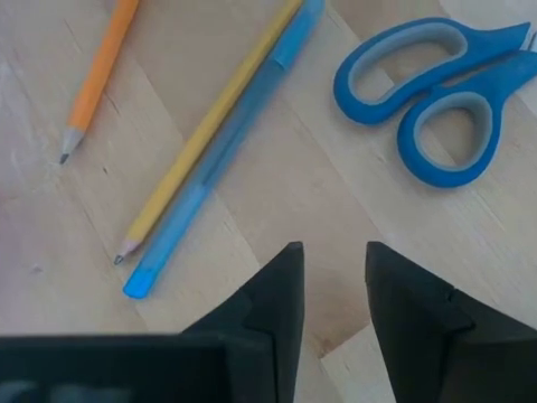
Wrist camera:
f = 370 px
Aligning the claw with the scissors at pixel x=460, y=84 in the tool frame takes 0.053 m right and 0.048 m up.
Pointing the fingers straight at the yellow pencil at pixel x=206, y=133 calls for a shift of 0.051 m left and 0.030 m up.
Taken left-right from the claw, the orange pencil at pixel x=101, y=72 is located 0.096 m left.
The gripper-frame move from the fingertips to the light blue pen at pixel x=223, y=151 is 0.043 m left, 0.024 m up and 0.044 m forward.
